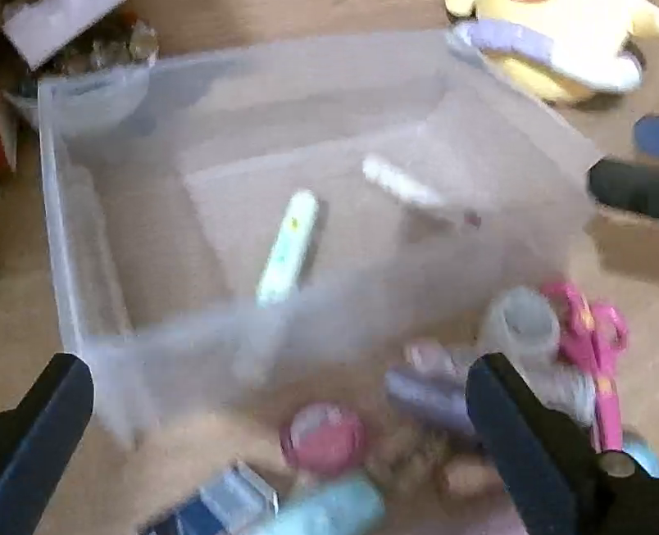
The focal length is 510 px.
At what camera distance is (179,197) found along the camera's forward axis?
10.95 inches

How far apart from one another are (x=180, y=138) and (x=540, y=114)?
0.208 meters

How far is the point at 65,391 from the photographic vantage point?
90mm

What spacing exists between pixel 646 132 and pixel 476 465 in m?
0.172

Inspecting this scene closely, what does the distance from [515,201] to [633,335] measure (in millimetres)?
113

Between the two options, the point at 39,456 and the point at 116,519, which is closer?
the point at 39,456

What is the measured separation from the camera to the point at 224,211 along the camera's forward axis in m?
0.276

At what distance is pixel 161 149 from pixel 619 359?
11.30 inches

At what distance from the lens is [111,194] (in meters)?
0.270

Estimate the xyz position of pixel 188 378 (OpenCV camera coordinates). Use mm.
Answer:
(-47, 38, 165)

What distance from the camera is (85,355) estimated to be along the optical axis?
12.8 cm

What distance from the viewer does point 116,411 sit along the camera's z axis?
158 mm

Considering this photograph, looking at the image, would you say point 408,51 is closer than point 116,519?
No

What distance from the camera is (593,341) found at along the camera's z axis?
240 millimetres

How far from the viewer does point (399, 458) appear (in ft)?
0.629

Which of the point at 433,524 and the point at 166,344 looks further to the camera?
the point at 433,524

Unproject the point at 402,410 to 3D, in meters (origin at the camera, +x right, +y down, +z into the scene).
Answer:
(0.031, 0.060, 0.203)

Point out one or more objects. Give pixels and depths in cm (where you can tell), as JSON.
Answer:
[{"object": "clear plastic bin", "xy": [92, 218]}, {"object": "round pink compact", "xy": [325, 435], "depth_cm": 19.4}, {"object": "small dark blue box", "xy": [198, 521], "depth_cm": 16.5}]
